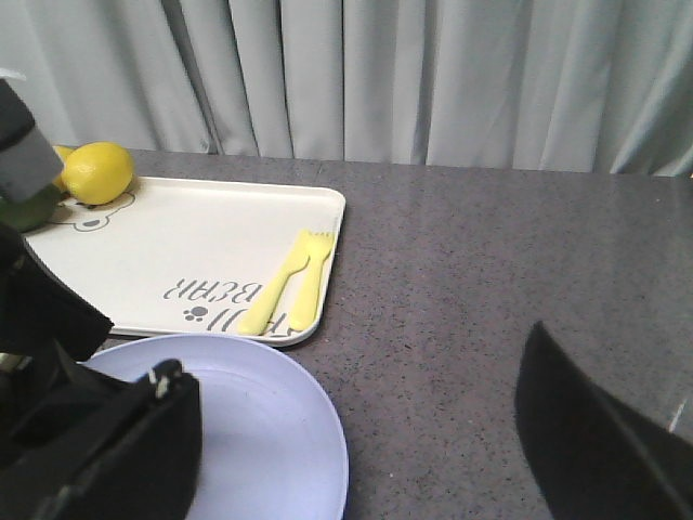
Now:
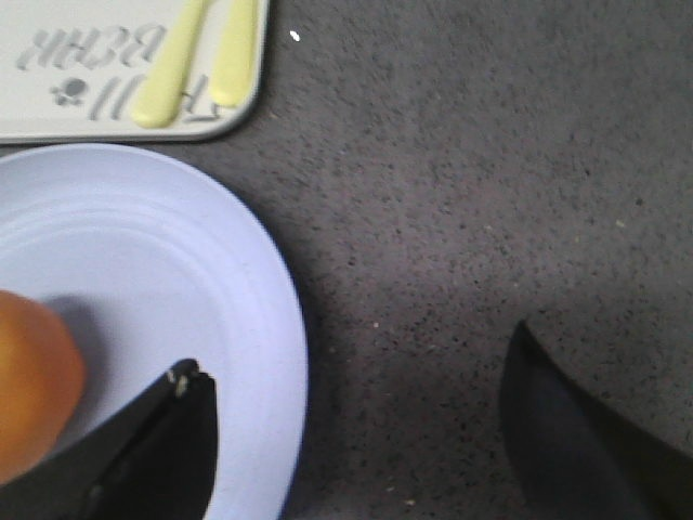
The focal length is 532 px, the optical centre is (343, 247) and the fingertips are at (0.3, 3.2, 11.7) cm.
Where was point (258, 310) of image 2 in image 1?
[311, 448]
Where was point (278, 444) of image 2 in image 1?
out of view
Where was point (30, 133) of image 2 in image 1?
[166, 330]
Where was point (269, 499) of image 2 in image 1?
out of view
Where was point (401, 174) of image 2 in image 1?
[410, 383]
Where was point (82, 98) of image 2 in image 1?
[203, 317]
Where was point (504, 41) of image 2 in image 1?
[476, 315]
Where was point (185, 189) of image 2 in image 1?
[268, 367]
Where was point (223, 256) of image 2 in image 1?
[289, 413]
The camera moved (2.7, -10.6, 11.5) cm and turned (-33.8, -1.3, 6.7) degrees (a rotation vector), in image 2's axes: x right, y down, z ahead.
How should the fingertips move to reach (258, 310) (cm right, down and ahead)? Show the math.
Match in image 1: (311, 448)
Lens distortion: small
With the camera's turn undone = (311, 448) rotated by (33.8, 1.3, -6.7) degrees = (329, 125)
Disparity in y = 125 - 310 = -185 px
Pixels from centre = 125 - 247 = -122 px
Depth = (focal length * move down - pixels from centre * move ahead) / disparity = (532 * (-10.6) - (-122) * 11.5) / (-185) = (-5639.2 - (-1403)) / (-185) = -4236.2 / (-185) = 22.9 cm
Right of the camera = (x - centre x) * depth / focal length = (258 - 343) * 22.9 / 532 = -3.7 cm
Down from the camera = (y - centre y) * depth / focal length = (310 - 247) * 22.9 / 532 = 2.7 cm
From the fingertips = (right, down, depth) - fingertips = (-3.7, 2.7, 22.9) - (0.3, 3.2, 11.7) = (-4.0, -0.5, 11.2) cm
Would closing now pinch that exact spot? no
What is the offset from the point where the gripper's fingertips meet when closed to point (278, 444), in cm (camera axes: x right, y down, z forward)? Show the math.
Match in image 1: out of view, so can't triangulate
Estimated depth: about 20.1 cm
Right of the camera = (x - centre x) * depth / focal length = (278 - 343) * 20.1 / 532 = -2.5 cm
Down from the camera = (y - centre y) * depth / focal length = (444 - 247) * 20.1 / 532 = 7.4 cm
From the fingertips = (right, down, depth) - fingertips = (-2.5, 7.4, 20.1) - (0.3, 3.2, 11.7) = (-2.8, 4.2, 8.4) cm
Would closing now pinch that exact spot? no
